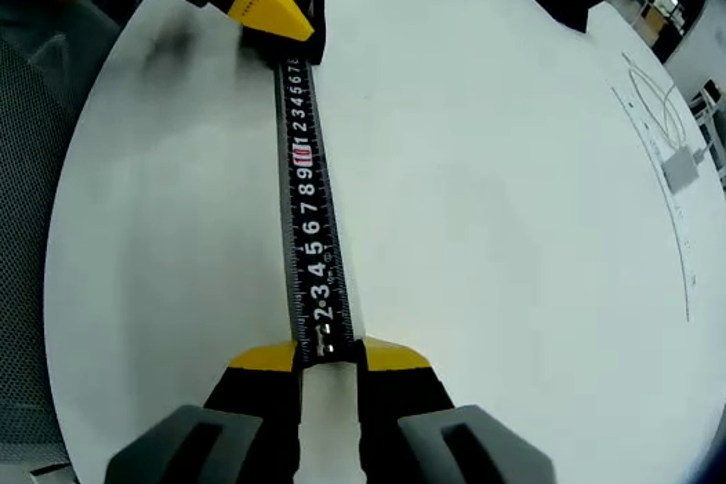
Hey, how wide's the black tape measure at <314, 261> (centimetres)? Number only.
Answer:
2.4
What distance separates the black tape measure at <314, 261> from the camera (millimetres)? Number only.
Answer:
125
